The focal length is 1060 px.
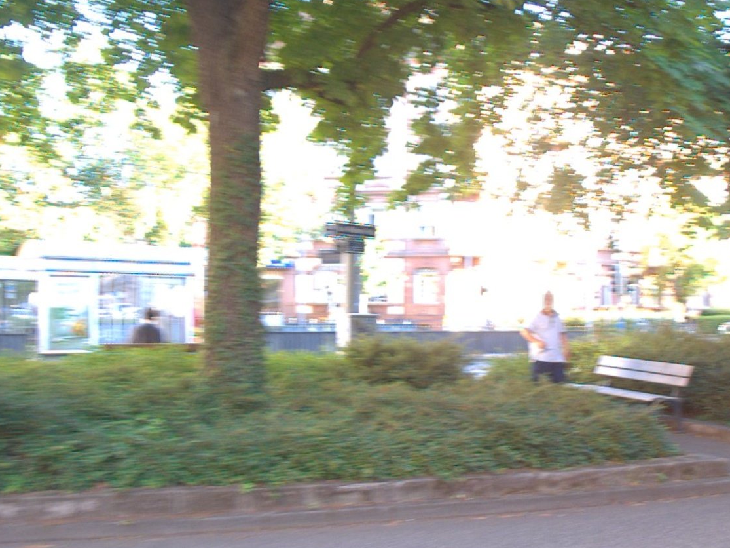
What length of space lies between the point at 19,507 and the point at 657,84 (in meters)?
8.45

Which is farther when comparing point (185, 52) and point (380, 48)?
point (185, 52)

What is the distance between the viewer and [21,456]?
821cm

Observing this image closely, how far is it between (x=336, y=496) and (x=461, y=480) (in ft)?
3.53

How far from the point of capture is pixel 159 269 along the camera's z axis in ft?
90.2

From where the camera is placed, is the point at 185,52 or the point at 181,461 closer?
the point at 181,461

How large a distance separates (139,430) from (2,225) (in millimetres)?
35591

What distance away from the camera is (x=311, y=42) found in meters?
11.6

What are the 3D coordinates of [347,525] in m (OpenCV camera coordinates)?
(-0.13, 1.80, 7.93)

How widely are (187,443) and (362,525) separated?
1.55m

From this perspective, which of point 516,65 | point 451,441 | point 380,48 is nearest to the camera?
point 451,441

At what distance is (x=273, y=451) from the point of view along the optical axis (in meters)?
8.43

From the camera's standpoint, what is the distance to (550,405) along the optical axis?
10.5m

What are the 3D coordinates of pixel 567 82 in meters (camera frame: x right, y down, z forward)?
(3.37, -3.02, 17.46)

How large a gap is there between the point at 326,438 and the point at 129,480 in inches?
62.5

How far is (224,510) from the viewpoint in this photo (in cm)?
794

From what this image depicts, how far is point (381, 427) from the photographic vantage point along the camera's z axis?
371 inches

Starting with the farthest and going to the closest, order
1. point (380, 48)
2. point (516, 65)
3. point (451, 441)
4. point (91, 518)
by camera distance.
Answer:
point (516, 65) > point (380, 48) > point (451, 441) > point (91, 518)

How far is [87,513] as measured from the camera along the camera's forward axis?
7.67 m

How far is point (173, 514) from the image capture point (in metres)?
7.79

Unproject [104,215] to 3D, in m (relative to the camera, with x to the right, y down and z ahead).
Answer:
(-11.29, -2.41, 46.52)

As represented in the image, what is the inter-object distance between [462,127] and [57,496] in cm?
991

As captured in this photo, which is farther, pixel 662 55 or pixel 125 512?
pixel 662 55
